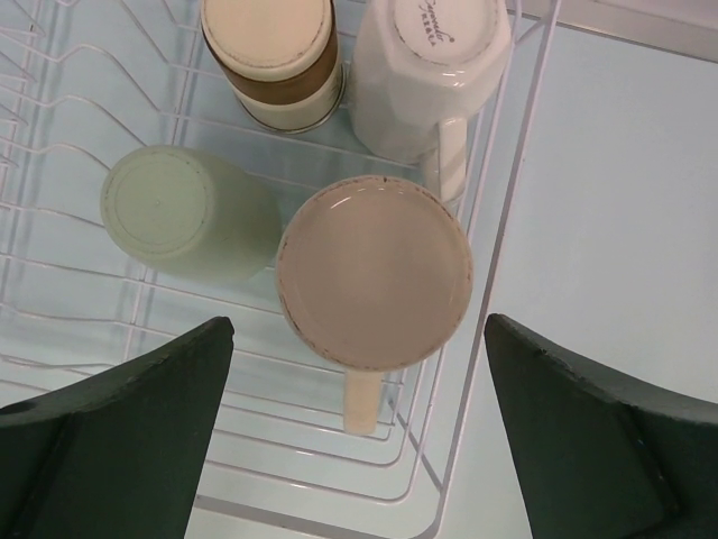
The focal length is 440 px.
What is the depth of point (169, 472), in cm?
10.3
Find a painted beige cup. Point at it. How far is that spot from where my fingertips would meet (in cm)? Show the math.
Where the fingertips would meet: pixel (357, 325), depth ≈ 14.9 cm
Painted beige cup: pixel (375, 268), depth ≈ 16.4 cm
Ahead = object depth - fingertip depth = 16.4 - 14.9 = 1.5 cm
Right of the fingertips ≈ 0.6 cm
Down from the fingertips ≈ -1.9 cm
Total distance = √(ahead² + right² + down²) = √(1.5² + 0.6² + (-1.9)²) = 2.5 cm
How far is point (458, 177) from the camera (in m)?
0.248
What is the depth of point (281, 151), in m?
0.316
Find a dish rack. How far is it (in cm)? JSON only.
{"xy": [103, 79], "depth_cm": 31.6}
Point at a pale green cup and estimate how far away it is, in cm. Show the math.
Position in the image: (185, 212)
Edge pixels: (177, 274), (205, 153)
Size in the image = √((205 - 177)² + (274 - 153)²) = 124 px
Actual size ≈ 6.0 cm
Depth = focal length · actual size / size in the image = 440 · 6.0 / 124 = 21.3 cm
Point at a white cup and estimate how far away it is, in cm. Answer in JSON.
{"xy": [430, 56], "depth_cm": 18.8}
